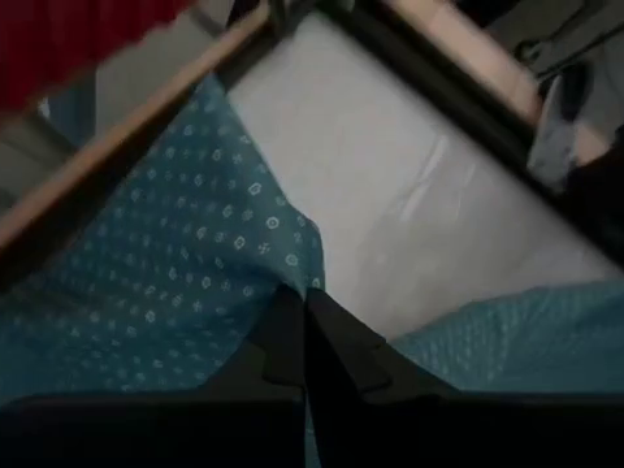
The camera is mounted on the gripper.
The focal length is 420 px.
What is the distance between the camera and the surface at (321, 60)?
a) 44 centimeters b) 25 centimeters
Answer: a)
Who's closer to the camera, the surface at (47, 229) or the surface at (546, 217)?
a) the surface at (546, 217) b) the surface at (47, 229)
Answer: b)
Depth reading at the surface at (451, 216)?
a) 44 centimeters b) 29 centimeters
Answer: a)
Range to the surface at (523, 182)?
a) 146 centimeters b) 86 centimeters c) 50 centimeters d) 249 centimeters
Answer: c)
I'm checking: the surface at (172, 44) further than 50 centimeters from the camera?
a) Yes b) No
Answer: b)
